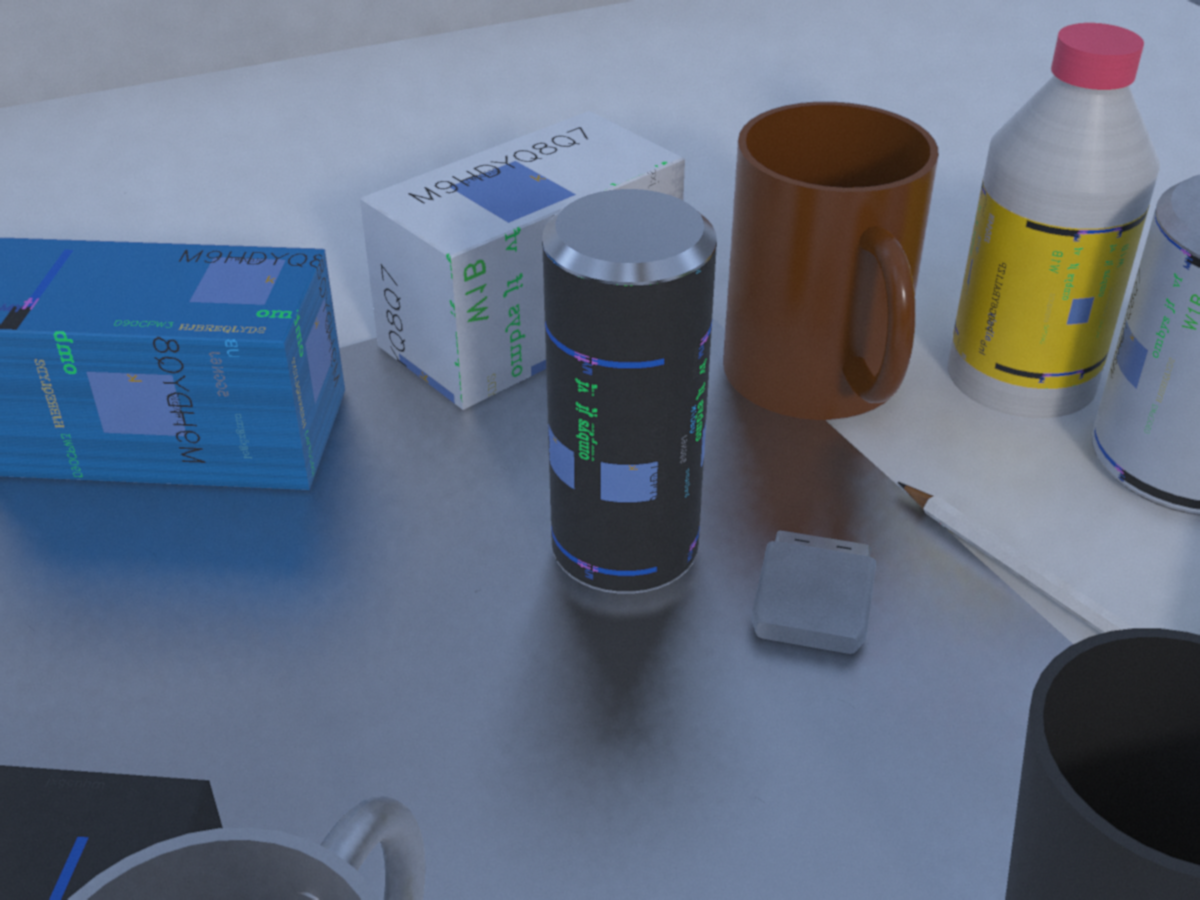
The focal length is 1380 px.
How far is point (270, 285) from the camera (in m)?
0.511
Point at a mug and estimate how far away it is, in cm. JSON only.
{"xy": [826, 257], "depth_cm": 51.3}
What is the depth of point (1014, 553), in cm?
48.8
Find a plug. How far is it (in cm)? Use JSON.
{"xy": [814, 592], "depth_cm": 47.0}
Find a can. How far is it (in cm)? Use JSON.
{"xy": [627, 385], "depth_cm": 42.1}
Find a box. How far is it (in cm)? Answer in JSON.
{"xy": [488, 249], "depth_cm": 53.1}
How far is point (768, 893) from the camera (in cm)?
38.9
